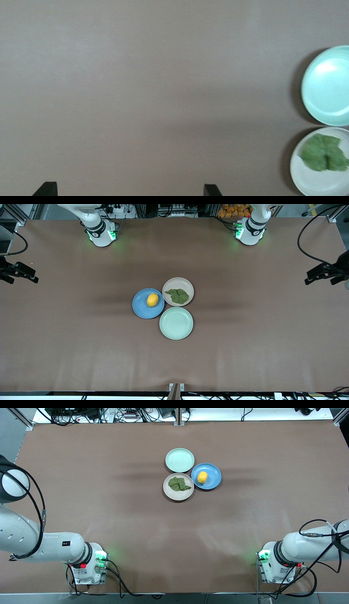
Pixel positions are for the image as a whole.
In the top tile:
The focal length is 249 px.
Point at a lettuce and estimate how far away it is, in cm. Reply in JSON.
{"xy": [323, 154], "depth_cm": 63.4}
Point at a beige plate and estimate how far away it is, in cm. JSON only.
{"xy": [318, 188], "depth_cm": 65.4}
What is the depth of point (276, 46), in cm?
61.3
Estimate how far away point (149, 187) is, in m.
0.650
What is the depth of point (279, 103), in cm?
63.2
